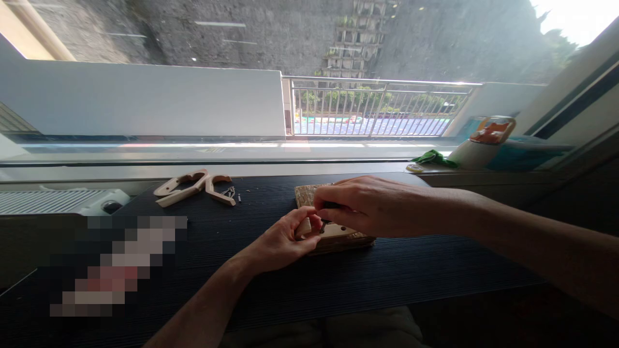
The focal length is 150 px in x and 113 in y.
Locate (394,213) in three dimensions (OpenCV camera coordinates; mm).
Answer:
(62, 39, 118)

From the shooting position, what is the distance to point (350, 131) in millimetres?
3005

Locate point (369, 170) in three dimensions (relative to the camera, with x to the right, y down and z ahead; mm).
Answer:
(205, -26, 559)

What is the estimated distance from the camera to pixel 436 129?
3283 millimetres

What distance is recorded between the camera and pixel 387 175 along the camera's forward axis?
51.1 centimetres

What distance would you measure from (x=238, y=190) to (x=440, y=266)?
455 millimetres

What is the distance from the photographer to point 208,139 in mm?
523

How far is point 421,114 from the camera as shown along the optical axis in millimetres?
3015

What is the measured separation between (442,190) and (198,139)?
646mm

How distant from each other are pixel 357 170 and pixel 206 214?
474mm

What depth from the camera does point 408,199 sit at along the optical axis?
0.391ft

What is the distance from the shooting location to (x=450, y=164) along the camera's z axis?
60.0 cm

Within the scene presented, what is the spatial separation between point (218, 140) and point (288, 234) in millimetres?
507

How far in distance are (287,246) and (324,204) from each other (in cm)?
9.2

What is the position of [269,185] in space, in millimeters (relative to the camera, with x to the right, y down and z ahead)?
(-124, 36, 445)

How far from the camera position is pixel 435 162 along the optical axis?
0.623 m

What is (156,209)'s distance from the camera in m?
0.323
